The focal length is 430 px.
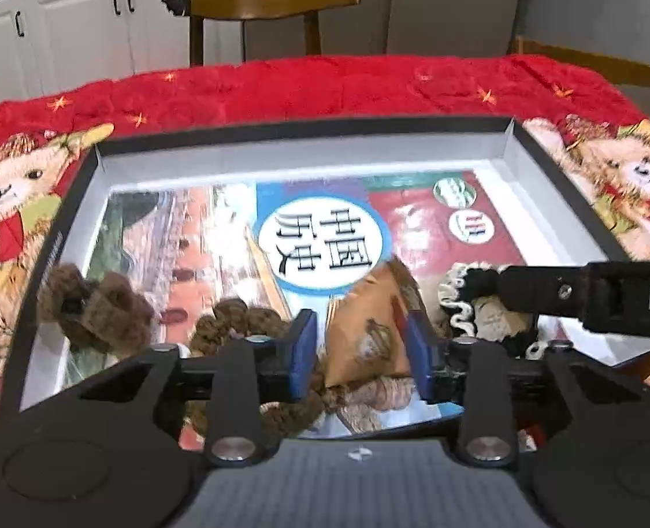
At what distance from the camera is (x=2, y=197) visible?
29.2cm

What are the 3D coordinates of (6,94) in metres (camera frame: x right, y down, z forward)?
(-1.441, -0.689, 1.419)

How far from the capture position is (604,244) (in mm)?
221

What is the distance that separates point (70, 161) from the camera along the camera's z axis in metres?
0.326

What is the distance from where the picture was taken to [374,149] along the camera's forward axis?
30.4 cm

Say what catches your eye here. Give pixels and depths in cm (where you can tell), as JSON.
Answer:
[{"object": "brown fuzzy scrunchie", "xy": [92, 312], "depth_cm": 17.1}, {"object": "tan snack packet", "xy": [368, 329], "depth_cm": 17.8}, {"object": "shallow black box", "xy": [304, 130], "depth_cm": 29.4}, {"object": "brown braided hair tie", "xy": [242, 324]}, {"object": "book", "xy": [225, 226], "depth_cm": 26.5}]

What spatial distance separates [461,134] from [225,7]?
2.650 ft

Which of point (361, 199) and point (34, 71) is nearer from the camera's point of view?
point (361, 199)

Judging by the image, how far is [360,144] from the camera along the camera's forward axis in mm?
302

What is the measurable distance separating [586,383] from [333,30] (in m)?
1.349

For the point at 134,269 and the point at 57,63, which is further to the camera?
the point at 57,63

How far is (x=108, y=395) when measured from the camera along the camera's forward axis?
8.2 centimetres

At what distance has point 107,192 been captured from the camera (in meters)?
0.280

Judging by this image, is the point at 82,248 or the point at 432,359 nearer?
the point at 432,359

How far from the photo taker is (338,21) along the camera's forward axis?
1184 millimetres

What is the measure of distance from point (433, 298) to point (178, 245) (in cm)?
15.2

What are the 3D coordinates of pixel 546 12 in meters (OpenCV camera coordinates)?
(0.734, -0.834, 1.132)

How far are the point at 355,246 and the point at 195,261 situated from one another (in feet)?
0.310
